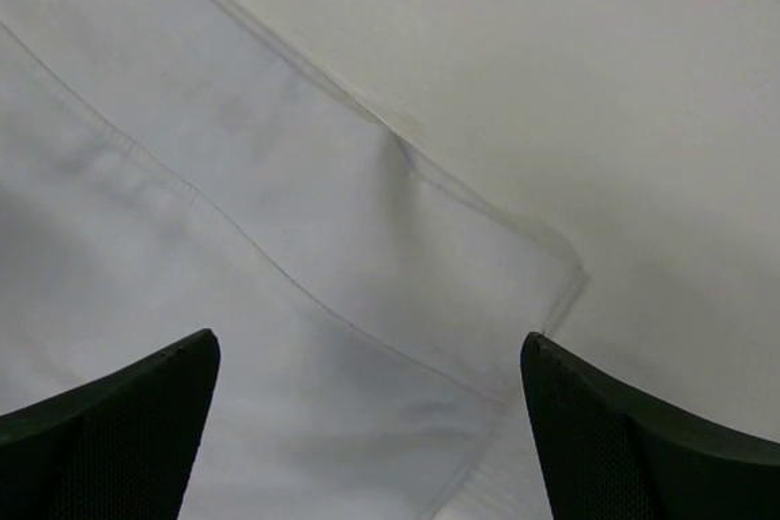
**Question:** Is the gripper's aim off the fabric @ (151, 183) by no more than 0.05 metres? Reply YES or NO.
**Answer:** NO

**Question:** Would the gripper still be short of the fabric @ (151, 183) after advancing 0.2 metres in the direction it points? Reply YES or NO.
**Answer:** NO

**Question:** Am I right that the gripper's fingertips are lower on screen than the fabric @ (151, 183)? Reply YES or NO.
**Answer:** YES

